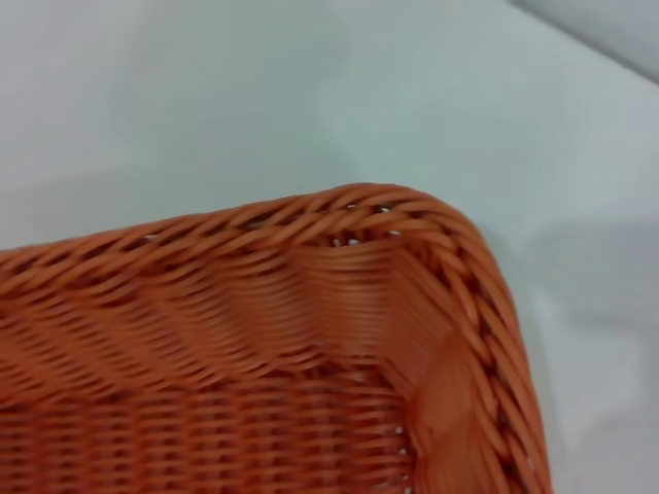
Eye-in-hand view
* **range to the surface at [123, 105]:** 35 cm
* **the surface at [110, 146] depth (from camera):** 34 cm
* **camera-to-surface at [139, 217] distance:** 33 cm
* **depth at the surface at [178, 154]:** 34 cm
